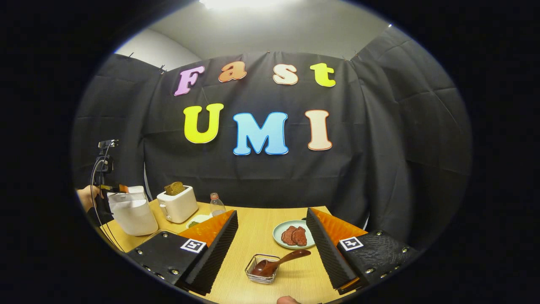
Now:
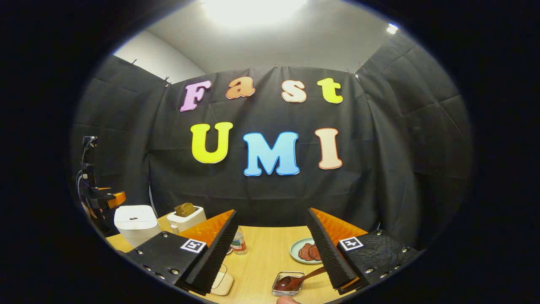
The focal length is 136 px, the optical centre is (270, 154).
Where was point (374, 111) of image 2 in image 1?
[367, 96]
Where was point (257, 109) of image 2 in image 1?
[248, 91]
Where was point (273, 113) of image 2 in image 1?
[264, 94]
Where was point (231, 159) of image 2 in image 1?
[221, 138]
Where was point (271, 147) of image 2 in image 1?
[260, 127]
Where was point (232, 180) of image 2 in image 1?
[222, 159]
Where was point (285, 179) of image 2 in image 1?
[274, 159]
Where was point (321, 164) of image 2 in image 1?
[310, 145]
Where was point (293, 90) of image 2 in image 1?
[284, 73]
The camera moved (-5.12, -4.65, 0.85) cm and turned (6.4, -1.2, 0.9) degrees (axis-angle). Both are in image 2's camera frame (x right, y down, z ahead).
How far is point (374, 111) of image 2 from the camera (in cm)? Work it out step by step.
In image 1: (367, 96)
Lens distortion: too large to triangulate
Depth by eye ≈ 72.1 cm
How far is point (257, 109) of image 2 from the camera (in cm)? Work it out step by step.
In image 1: (248, 91)
Lens distortion: too large to triangulate
Depth by eye ≈ 86.3 cm
